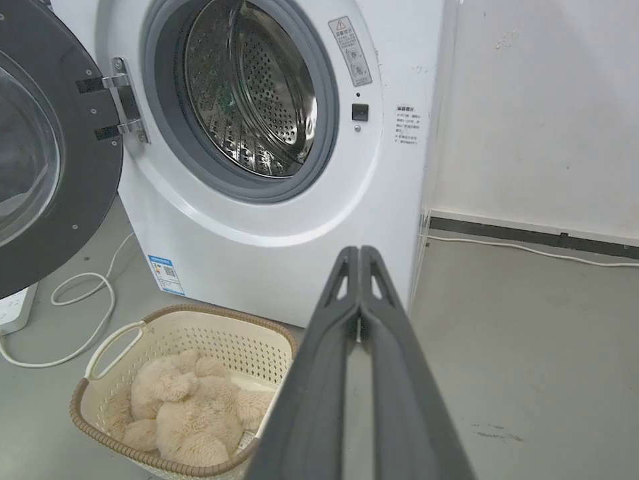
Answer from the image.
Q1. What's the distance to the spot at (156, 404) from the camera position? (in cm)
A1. Approx. 52.5 cm

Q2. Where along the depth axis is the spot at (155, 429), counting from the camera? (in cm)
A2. Approx. 51.5 cm

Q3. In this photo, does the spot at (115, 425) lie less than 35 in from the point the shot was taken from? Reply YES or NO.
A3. YES

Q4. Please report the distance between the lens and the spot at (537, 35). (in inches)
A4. Approx. 27.0 in

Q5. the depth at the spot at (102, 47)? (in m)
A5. Approx. 0.539 m

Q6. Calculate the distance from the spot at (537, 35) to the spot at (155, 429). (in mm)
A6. Approx. 1075 mm

